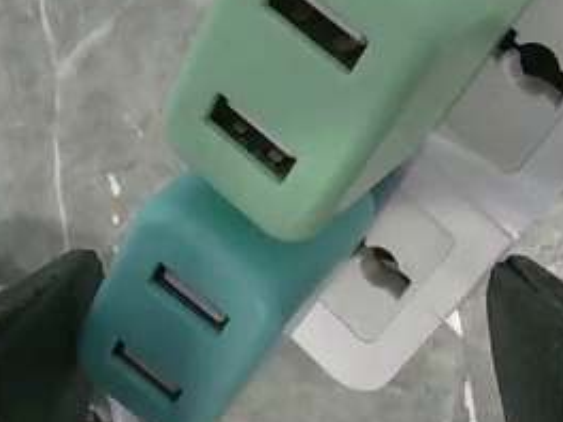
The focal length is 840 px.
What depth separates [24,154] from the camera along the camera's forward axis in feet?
0.849

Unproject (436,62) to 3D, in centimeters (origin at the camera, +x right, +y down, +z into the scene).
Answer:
(1.6, -1.6, 8.7)

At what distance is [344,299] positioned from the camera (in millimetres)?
155

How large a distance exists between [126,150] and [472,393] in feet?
0.363

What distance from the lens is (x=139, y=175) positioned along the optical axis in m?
0.232

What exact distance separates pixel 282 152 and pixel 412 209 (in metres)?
0.045

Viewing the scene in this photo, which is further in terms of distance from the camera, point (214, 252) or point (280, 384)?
point (280, 384)

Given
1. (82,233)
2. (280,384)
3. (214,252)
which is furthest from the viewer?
(82,233)

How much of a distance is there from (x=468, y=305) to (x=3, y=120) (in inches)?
6.01

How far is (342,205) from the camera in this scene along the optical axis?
4.04 inches

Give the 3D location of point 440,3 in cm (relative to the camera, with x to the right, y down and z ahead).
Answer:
(1.6, -2.1, 8.3)

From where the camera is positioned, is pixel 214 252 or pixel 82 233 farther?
pixel 82 233

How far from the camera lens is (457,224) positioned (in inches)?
5.44

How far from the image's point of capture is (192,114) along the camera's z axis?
103mm

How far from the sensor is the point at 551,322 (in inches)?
4.30

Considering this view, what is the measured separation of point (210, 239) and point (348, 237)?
2.5 cm

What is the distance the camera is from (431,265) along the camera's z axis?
0.144m

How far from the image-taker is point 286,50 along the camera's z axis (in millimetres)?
92

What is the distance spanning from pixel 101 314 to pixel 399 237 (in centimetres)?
5.1

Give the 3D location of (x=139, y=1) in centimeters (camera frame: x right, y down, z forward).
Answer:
(-3.5, -5.2, 20.7)

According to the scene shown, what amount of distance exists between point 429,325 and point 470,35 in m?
0.073

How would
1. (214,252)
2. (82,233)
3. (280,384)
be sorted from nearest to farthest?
(214,252) < (280,384) < (82,233)

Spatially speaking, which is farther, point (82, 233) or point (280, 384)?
point (82, 233)
